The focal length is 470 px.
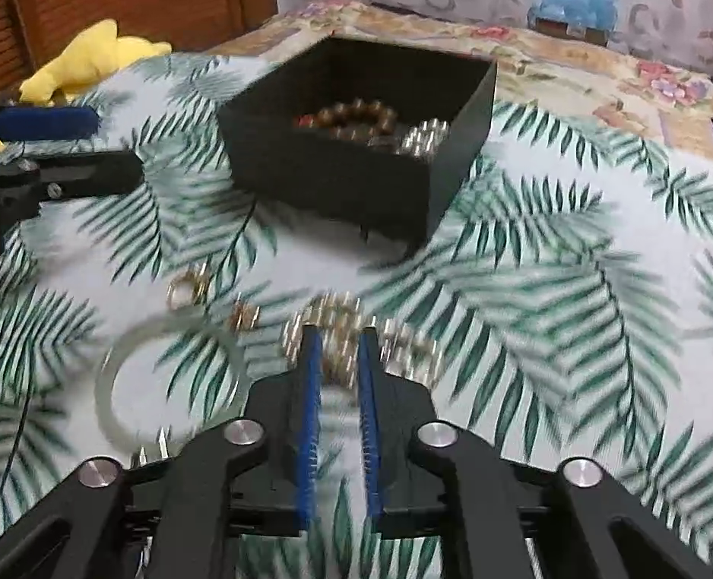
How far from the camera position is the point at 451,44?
1168 mm

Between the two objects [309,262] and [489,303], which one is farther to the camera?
[309,262]

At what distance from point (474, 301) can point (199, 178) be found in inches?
7.60

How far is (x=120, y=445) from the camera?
0.568 feet

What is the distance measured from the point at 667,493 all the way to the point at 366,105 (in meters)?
0.301

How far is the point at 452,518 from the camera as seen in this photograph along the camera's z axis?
0.066m

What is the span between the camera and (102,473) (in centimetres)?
6.6

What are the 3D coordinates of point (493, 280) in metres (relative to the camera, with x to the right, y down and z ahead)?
(0.067, -0.003, 0.223)

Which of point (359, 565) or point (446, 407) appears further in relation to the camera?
point (446, 407)

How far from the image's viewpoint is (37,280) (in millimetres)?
237

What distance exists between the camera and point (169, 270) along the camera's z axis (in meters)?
0.239

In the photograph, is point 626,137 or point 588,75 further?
point 588,75

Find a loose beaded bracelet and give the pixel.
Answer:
(334,315)

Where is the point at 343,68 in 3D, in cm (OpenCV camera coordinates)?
(-0.9, -16.0, 31.5)

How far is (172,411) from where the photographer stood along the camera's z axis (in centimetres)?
18.5

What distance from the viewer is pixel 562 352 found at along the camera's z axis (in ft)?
0.633

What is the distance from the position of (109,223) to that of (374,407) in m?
0.245

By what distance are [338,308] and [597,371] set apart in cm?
11.8
